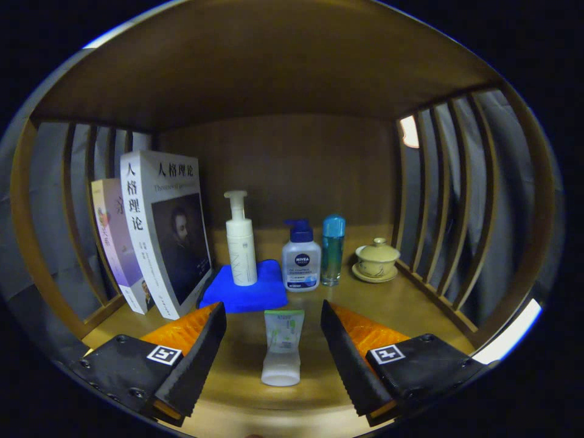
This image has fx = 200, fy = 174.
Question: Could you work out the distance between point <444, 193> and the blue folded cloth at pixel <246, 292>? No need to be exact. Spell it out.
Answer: Thirty-five centimetres.

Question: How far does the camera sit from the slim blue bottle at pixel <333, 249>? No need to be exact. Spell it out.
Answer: Thirty-two centimetres.

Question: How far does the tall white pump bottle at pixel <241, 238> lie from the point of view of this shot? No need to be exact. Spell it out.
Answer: Thirty centimetres.

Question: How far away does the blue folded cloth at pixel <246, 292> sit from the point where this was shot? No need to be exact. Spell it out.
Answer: Twenty-eight centimetres.

